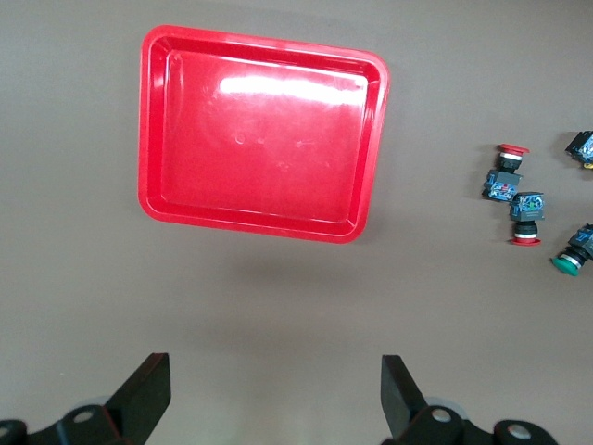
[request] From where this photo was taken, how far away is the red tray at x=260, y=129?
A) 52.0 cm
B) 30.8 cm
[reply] A)
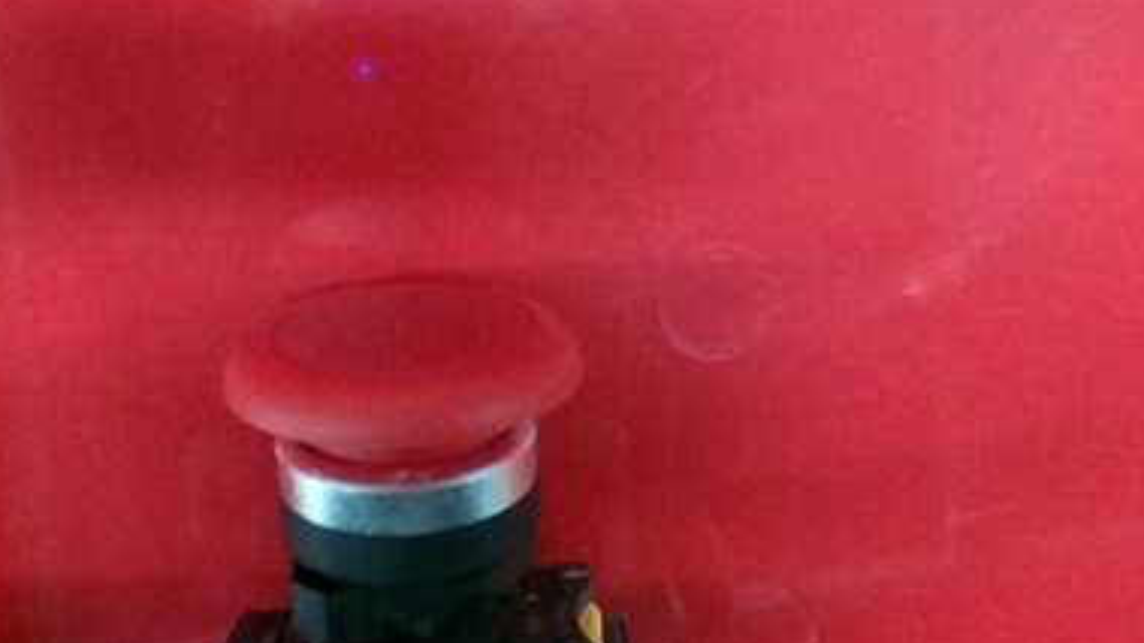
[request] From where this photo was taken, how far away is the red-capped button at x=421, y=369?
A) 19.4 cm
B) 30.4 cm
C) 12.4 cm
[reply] C)
